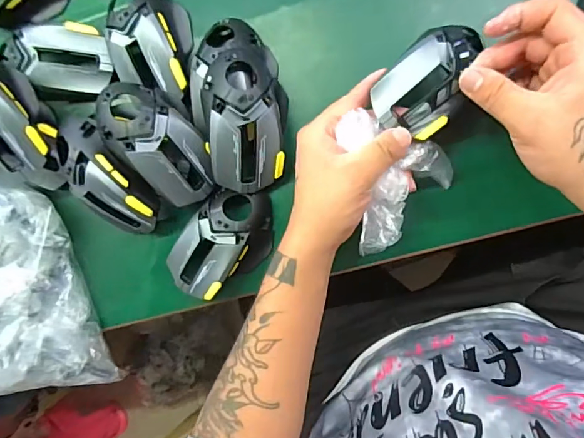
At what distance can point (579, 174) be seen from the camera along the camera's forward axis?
0.280 m

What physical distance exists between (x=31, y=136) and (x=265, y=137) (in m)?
0.202

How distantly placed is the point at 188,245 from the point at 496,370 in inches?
11.24

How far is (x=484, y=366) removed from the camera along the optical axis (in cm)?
35.6

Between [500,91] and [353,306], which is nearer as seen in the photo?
[500,91]

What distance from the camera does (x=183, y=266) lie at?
1.380ft

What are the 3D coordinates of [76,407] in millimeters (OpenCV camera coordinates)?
(-508, 449, 1067)

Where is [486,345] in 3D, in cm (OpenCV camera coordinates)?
(17.5, 11.3, 38.4)

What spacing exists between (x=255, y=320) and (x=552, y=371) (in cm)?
24.0

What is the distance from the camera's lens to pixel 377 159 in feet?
1.102

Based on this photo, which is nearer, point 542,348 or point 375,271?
point 542,348

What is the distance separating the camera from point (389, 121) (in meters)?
0.350

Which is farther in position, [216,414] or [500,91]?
[216,414]

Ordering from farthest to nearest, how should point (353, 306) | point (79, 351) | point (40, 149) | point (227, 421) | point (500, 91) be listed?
point (353, 306) → point (79, 351) → point (40, 149) → point (227, 421) → point (500, 91)

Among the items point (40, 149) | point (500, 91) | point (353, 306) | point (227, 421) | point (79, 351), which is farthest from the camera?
point (353, 306)

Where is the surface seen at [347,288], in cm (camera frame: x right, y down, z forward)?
(7.5, 9.3, 58.2)

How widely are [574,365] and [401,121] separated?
0.242 meters

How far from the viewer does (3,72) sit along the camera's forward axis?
1.299 ft

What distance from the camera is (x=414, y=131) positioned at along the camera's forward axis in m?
0.346

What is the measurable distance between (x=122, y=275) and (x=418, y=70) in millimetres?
343

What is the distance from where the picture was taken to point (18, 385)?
0.425 m

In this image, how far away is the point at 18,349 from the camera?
1.374 ft

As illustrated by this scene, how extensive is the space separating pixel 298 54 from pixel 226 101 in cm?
9.9
